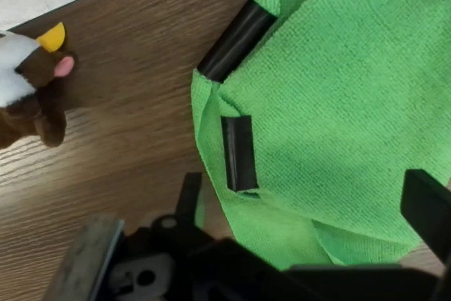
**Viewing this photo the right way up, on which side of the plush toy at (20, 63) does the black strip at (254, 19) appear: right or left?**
right

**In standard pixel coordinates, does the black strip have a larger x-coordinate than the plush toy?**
yes

